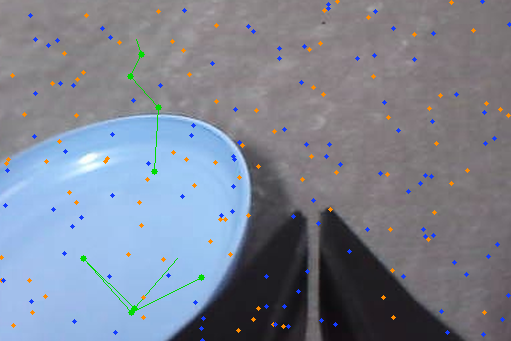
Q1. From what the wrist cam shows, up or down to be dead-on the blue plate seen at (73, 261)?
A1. down

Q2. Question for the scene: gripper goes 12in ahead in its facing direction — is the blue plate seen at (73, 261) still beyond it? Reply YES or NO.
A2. NO

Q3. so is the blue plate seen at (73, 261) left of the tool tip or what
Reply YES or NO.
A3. YES

